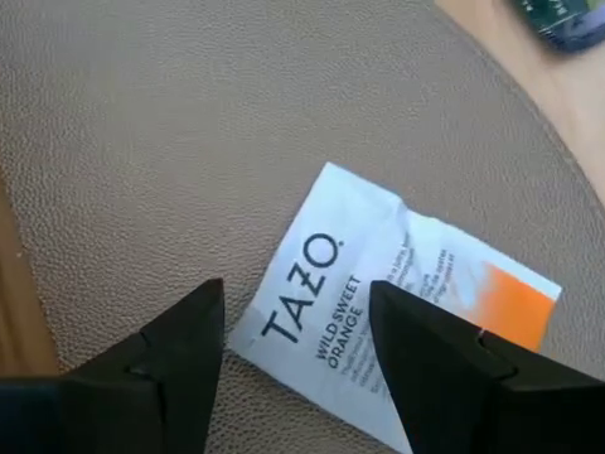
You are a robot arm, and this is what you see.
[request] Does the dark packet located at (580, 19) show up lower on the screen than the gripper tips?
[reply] No.
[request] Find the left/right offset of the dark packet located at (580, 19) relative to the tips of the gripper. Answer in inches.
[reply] Estimate: 4.1 inches to the right.
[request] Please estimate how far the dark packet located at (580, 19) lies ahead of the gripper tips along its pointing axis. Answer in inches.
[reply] That'd be 2.7 inches.
